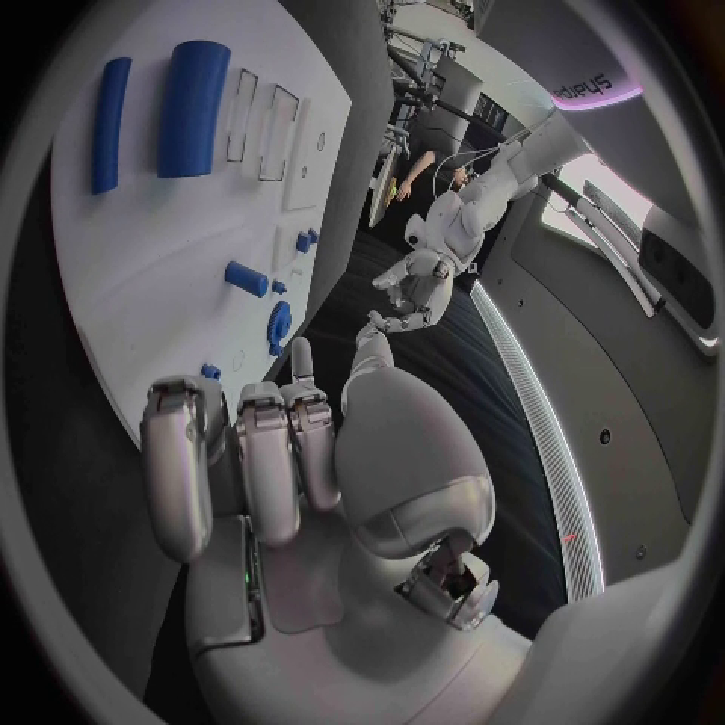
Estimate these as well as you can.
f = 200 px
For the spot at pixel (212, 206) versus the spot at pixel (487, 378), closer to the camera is the spot at pixel (212, 206).
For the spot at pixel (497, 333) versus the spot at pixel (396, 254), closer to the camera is the spot at pixel (497, 333).
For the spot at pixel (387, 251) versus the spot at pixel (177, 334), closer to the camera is the spot at pixel (177, 334).
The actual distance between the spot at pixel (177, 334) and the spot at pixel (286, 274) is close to 0.2 meters.
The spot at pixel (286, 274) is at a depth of 0.3 meters.
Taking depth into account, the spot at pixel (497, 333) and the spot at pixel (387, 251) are 1.5 meters apart.
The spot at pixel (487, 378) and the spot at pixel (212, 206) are 1.7 meters apart.
